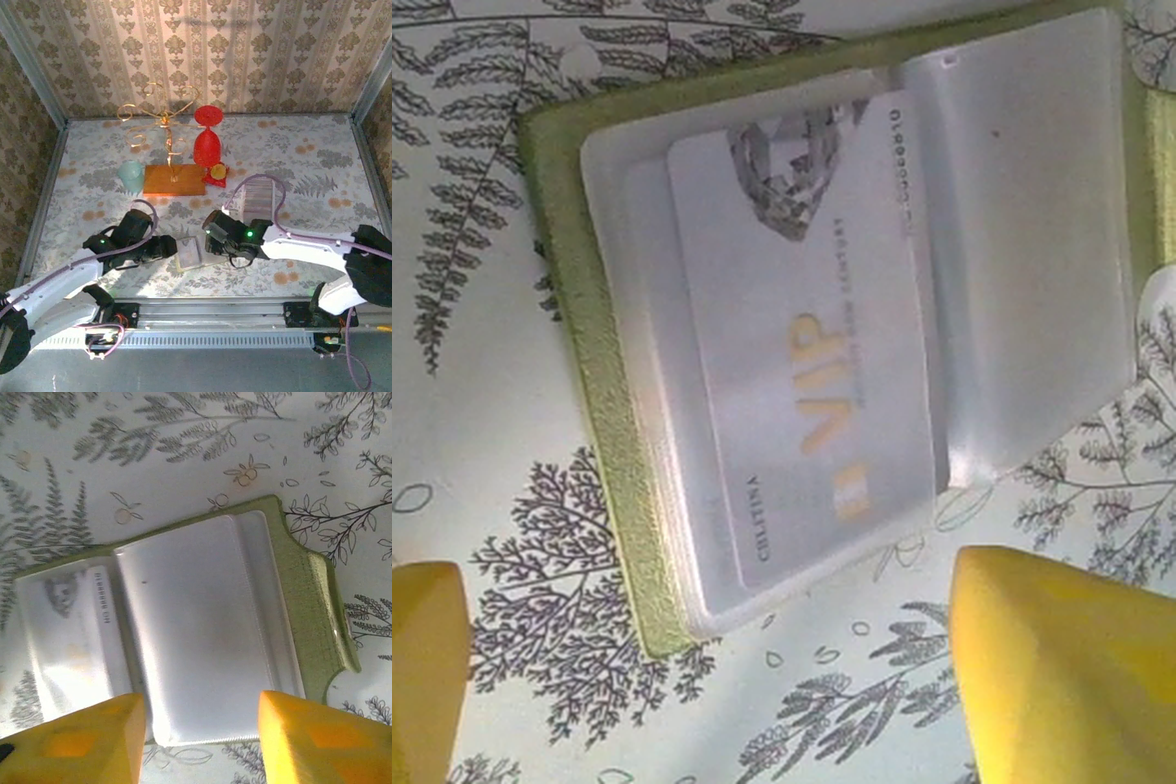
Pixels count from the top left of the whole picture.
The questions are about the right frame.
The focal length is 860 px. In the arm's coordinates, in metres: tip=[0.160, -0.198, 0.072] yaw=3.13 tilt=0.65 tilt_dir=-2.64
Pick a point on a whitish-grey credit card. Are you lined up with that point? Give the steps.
Whitish-grey credit card: at (828, 347)
Going straight down, the gripper lands at: (511, 447)
Gap right in the picture: about 0.058 m
Gap up in the picture: about 0.012 m
Picture right, in the arm's axes = (cos(yaw), sin(yaw)) = (cos(3.13), sin(3.13)) = (-1.000, 0.012)
Picture up, in the arm's axes = (-sin(yaw), cos(yaw)) = (-0.012, -1.000)
Move = gap right * picture right + gap up * picture up = 0.058 * (-1.000, 0.012) + 0.012 * (-0.012, -1.000) = (-0.058, -0.011) m
Target = tip + move = (0.160, -0.198) + (-0.058, -0.011) = (0.102, -0.209) m
Length of the move = sqrt((-0.058)^2 + (-0.011)^2) = 0.059 m
Lined up (within 0.02 m)? 0.059 >= 0.02, so no
